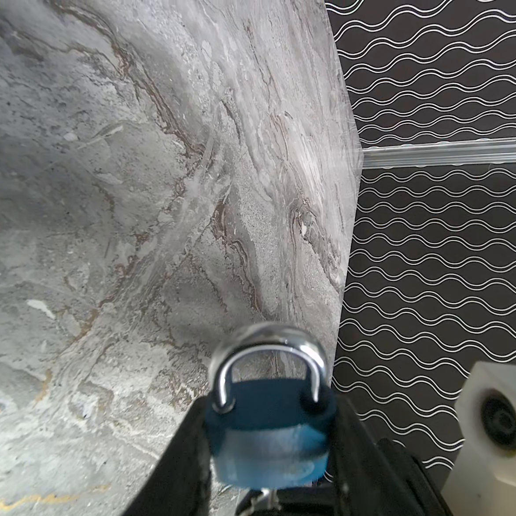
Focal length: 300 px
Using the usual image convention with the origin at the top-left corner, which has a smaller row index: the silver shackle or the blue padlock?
the silver shackle
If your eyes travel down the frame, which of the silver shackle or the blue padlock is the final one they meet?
the blue padlock
